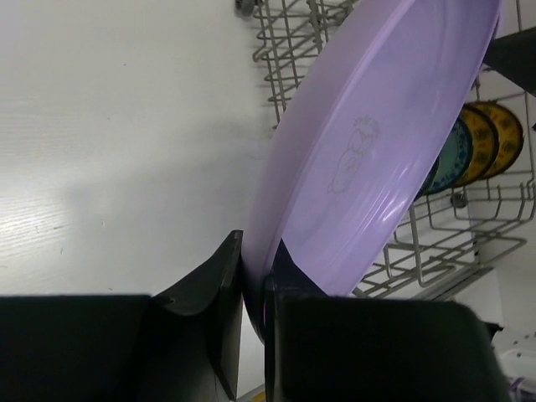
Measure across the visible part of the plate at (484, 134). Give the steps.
True span ≈ 11.7 cm
Opposite edges: (475, 180), (481, 111)
Span in the image = √((481 - 475)² + (180 - 111)²) = 69 px
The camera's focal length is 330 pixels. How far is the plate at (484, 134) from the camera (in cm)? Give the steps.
Distance = focal length × true span / span in the image = 330 × 11.7 / 69 = 56.0 cm
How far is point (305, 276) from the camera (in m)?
0.092
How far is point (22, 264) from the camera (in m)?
0.346
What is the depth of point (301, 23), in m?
0.528
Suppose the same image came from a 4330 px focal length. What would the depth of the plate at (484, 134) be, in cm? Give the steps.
Distance = focal length × true span / span in the image = 4330 × 11.7 / 69 = 734.2 cm
